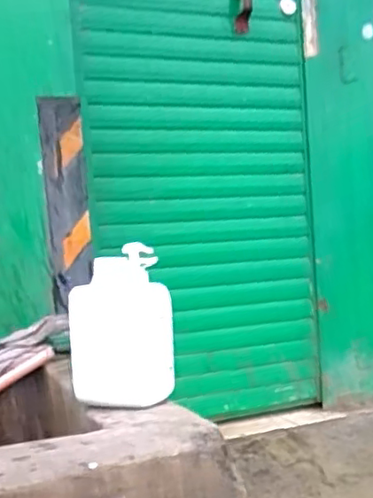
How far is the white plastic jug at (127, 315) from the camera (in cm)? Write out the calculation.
Edge pixels: (128, 242), (136, 409)
Physical size ≈ 23.1 cm
Apparent size = √((136 - 128)² + (409 - 242)²) = 167 px
Focal length ≈ 610 px
Distance from the camera = focal length · physical size / apparent size = 610 · 23.1 / 167 = 84.4 cm
